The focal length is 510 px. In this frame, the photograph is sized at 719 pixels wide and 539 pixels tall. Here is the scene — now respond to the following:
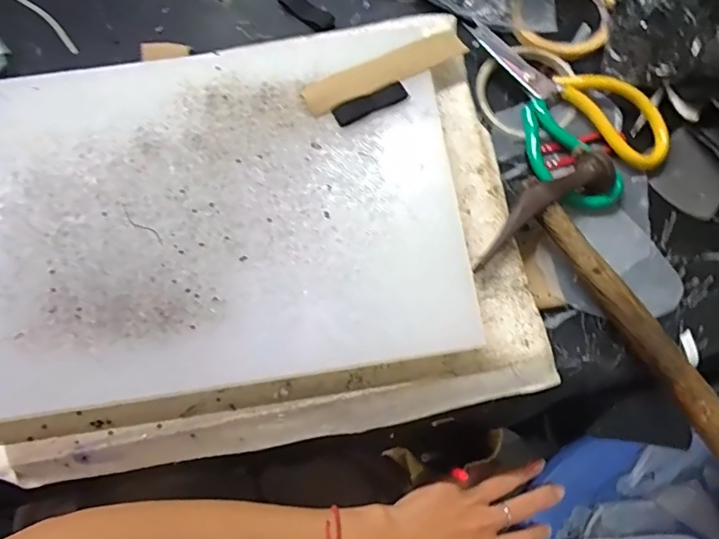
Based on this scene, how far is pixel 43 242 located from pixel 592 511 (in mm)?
581

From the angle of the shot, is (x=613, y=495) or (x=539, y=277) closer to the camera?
(x=539, y=277)

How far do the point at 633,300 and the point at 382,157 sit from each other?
20.5 centimetres

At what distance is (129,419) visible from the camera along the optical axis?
1.162ft

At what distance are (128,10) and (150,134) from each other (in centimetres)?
20.8

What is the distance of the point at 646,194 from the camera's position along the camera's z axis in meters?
0.398

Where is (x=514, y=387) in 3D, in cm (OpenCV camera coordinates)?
(10.8, 8.2, 34.8)

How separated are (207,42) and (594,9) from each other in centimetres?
35.7

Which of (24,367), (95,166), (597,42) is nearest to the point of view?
(24,367)

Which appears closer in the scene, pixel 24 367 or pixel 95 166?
pixel 24 367

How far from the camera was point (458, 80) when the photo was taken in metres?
0.413

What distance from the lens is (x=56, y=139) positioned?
1.321 ft

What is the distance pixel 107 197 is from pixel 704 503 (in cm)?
66.0

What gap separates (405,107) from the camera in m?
0.383

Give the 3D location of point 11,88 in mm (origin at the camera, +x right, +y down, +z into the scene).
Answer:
(-274, -144, 428)

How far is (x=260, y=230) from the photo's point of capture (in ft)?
1.194

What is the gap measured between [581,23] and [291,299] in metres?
0.357

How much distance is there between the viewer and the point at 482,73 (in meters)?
0.434

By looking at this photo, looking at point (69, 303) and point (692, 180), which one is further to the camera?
point (692, 180)

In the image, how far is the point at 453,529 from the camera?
1.220ft

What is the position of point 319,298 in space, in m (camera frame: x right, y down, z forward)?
(-0.026, 0.019, 0.343)

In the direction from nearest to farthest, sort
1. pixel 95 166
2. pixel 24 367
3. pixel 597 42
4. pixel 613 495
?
pixel 24 367 < pixel 95 166 < pixel 597 42 < pixel 613 495

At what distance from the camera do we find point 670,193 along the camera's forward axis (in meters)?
0.397
